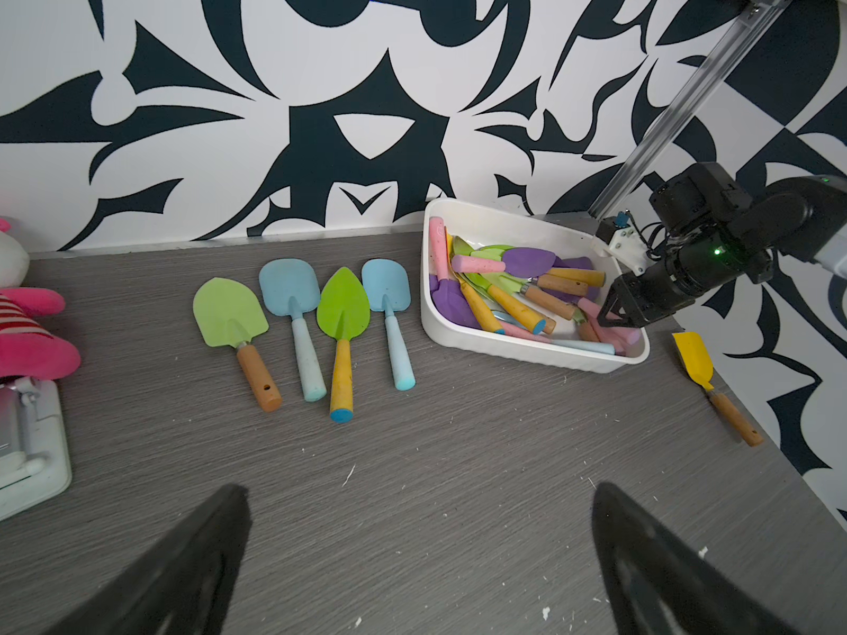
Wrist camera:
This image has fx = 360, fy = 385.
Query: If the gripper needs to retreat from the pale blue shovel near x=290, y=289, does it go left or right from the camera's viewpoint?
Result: right
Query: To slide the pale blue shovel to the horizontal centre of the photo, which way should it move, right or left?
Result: right
